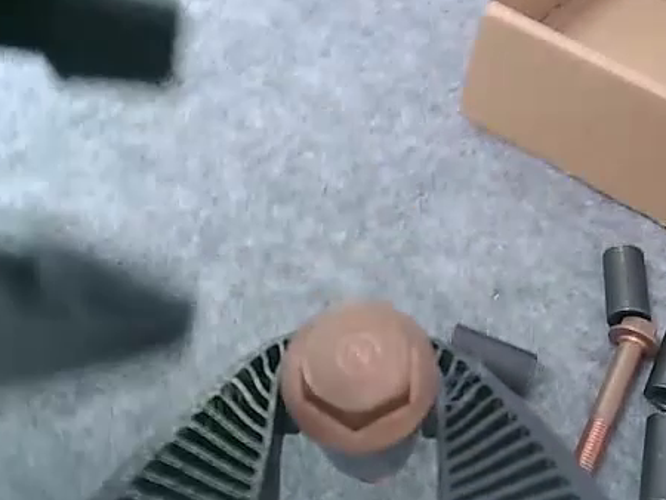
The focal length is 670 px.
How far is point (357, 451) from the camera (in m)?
0.10
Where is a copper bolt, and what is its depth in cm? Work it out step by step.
Location: (357, 369)
Edge pixels: (302, 327), (417, 428)
Apparent span = sqrt((417 - 302)**2 + (428 - 327)**2) = 153 px
Physical span ~ 2.5 cm
Depth = focal length * physical span / apparent span = 670 * 2.5 / 153 = 10.9 cm
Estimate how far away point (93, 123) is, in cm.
32.6
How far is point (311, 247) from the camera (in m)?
0.30
